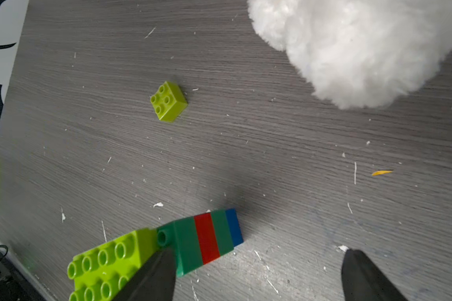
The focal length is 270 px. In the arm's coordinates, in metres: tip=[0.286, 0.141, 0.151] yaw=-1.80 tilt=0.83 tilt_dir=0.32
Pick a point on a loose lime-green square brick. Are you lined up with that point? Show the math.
Loose lime-green square brick: at (168, 100)
Where the gripper would land, going straight down: (351, 214)
Error right in the image ≈ -0.197 m
Error up in the image ≈ 0.108 m
Image right, in the arm's axes = (cos(yaw), sin(yaw)) = (cos(-1.80), sin(-1.80)) = (-0.227, -0.974)
Image up, in the arm's axes = (-sin(yaw), cos(yaw)) = (0.974, -0.227)
Move = error right × image right + error up × image up = -0.197 × (-0.227, -0.974) + 0.108 × (0.974, -0.227) = (0.150, 0.167) m
New position = tip + move = (0.286, 0.141) + (0.150, 0.167) = (0.436, 0.308) m
Length of the move = √(0.150² + 0.167²) = 0.224 m
Lined up (within 0.02 m)? 0.224 ≥ 0.02, so no
